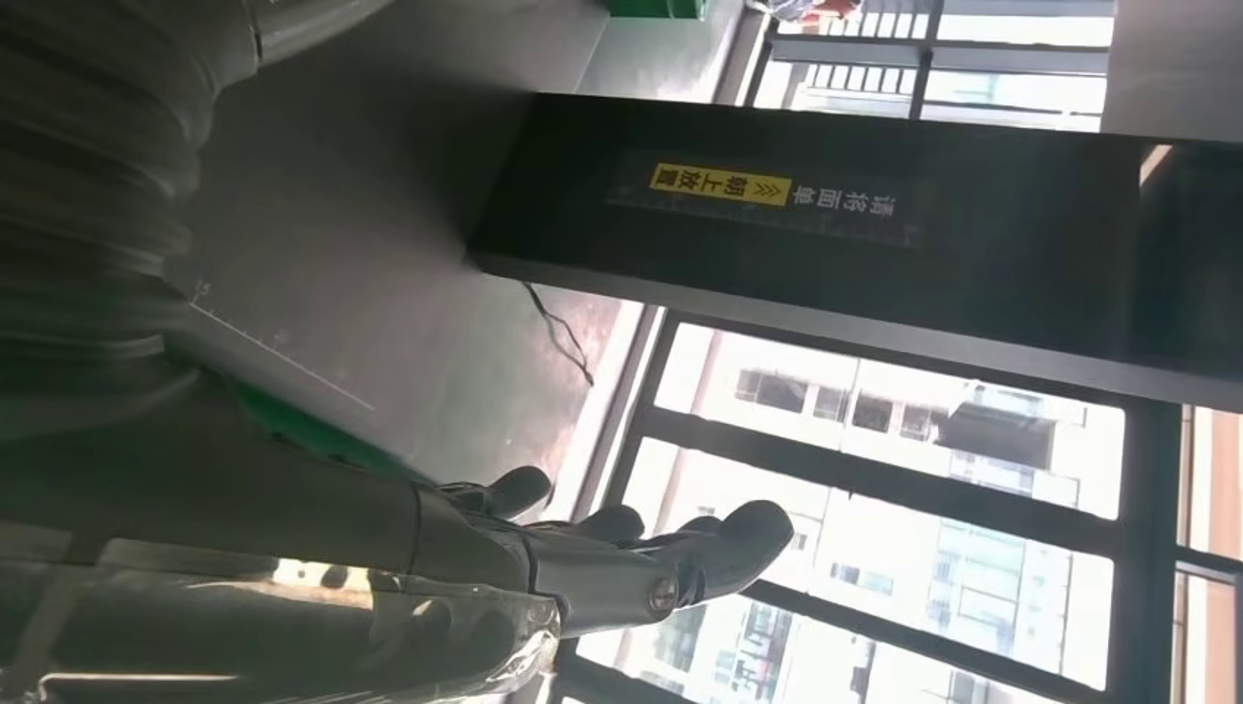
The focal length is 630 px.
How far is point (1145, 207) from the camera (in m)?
0.324
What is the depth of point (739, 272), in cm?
37.9
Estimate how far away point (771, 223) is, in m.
0.384
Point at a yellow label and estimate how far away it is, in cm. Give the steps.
Pixel: (720, 184)
Edge pixels: (652, 175), (788, 193)
Apparent span = √((788 − 652)² + (193 − 175)²) = 137 px
Physical span ≈ 9.1 cm
Distance from the camera = focal length × physical span / apparent span = 630 × 9.1 / 137 = 41.8 cm
